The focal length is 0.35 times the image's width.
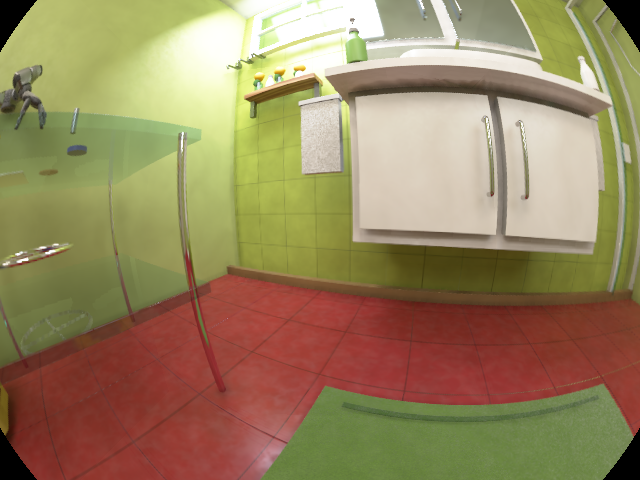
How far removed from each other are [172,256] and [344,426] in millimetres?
1424

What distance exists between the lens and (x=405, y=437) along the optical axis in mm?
380

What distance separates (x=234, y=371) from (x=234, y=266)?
121.1 cm

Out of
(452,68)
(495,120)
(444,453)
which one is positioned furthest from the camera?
(495,120)

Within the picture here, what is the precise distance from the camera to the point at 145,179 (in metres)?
1.06

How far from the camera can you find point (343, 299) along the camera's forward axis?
1.31m

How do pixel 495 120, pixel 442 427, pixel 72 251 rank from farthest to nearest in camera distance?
pixel 72 251, pixel 495 120, pixel 442 427

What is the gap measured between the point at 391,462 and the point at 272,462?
0.28 metres

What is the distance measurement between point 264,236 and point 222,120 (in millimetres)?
1070

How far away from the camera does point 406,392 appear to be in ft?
1.85

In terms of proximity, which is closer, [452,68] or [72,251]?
[452,68]

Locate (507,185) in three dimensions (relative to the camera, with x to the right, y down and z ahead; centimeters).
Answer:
(65.9, -19.1, 57.5)

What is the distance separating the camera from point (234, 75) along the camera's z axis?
1.58 metres

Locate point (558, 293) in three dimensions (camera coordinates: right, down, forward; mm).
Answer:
(1532, 344, 813)

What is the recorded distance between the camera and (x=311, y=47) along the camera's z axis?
1316 mm

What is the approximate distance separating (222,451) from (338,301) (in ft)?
3.35

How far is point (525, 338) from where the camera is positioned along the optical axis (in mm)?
651

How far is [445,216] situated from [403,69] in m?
0.54

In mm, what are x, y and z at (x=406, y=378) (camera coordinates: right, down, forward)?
(298, 477, 629)

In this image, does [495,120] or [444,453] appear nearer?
[444,453]

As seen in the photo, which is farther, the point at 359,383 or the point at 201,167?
the point at 201,167

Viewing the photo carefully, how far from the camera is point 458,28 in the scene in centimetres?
71.5

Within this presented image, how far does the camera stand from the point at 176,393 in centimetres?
51.6
